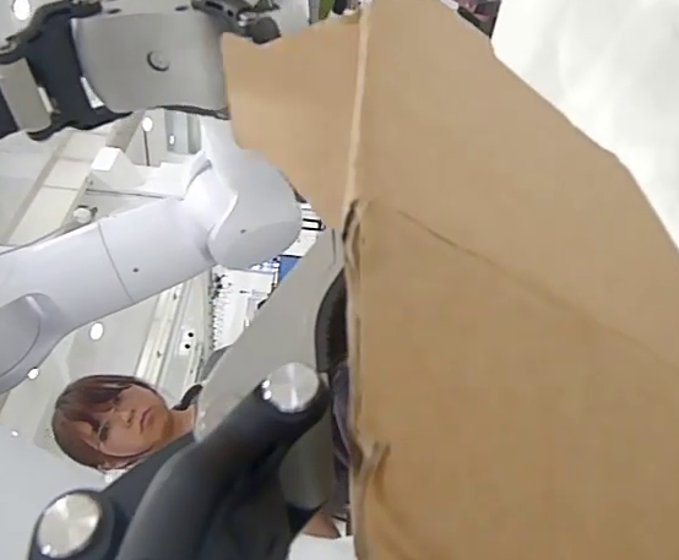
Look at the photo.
> Find the distance between the spot at (x=409, y=358) and the camera. I need it in m.
0.073
> How far into the scene is the carton at (x=537, y=360), counting from the camera? I need it in m.
0.079
> What's the z-distance of the spot at (x=669, y=96) from the camera? I need it in m.
0.273
> What distance is the spot at (x=576, y=510) from the camera at? I need it in m.
0.070
> which is deeper the spot at (x=188, y=338) or the spot at (x=451, y=358)
spot at (x=188, y=338)
> What's the distance to the spot at (x=37, y=91) from the camera position? I need it in m.
0.202
